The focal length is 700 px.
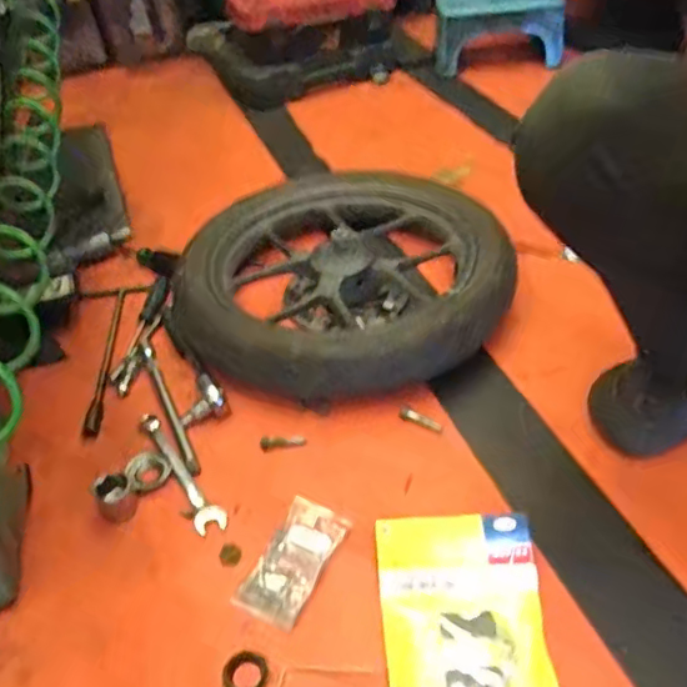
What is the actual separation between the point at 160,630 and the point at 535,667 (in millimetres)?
352

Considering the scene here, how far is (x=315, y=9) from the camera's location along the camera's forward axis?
166.9cm

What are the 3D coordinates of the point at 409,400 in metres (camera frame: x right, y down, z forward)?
(0.082, 0.071, 0.874)

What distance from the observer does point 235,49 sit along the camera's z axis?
1.778 meters

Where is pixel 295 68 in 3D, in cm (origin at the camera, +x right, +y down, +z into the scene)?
(-11.5, -66.1, 167.3)

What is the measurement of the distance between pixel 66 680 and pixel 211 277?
0.547 metres

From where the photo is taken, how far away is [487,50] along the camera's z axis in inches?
67.21

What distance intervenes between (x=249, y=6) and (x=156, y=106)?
334 mm

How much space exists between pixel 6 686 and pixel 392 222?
80.9cm

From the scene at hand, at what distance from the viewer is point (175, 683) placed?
637mm

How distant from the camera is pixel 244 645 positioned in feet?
2.151

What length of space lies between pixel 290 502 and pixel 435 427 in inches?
7.79

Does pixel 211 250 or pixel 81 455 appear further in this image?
pixel 211 250

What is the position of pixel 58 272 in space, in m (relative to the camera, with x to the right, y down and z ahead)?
(-0.447, -0.111, 1.092)

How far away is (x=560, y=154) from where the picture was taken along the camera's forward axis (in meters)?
0.612

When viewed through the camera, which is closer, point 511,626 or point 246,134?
point 511,626

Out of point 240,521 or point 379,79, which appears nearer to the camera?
point 240,521

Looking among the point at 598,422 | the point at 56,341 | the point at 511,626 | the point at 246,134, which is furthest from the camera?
the point at 246,134

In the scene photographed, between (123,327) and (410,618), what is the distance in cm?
62.2

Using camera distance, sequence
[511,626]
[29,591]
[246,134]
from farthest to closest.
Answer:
1. [246,134]
2. [29,591]
3. [511,626]

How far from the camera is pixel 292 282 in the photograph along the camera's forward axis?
1068 mm

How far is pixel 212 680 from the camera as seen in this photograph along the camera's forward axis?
636 mm

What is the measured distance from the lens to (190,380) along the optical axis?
95.2 centimetres
